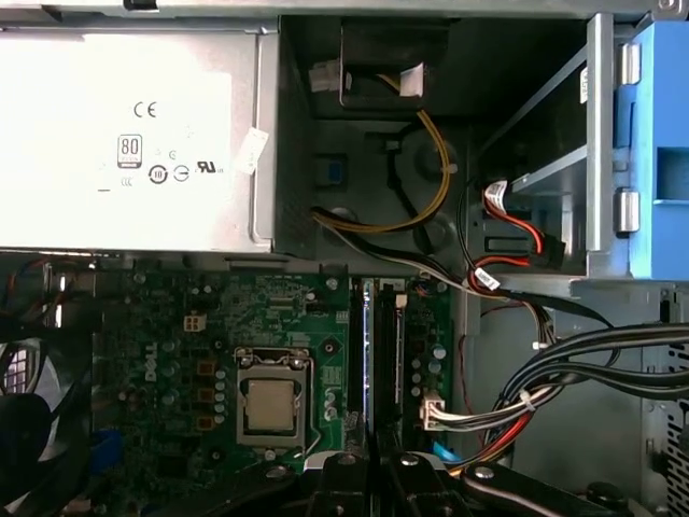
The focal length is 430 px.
Input: How much distance lies between the grey power supply at <130, 123> and the spot at pixel <196, 321>, point to point?
Output: 16.3 cm
Input: How much distance lies between the blue drive bracket at <651, 151> and the processor socket at <270, 400>, point to point?
Output: 24.2 cm
Input: How much distance lies between the spot at pixel <603, 447> and the spot at pixel <257, 478>, point to point?
Output: 30.1 cm
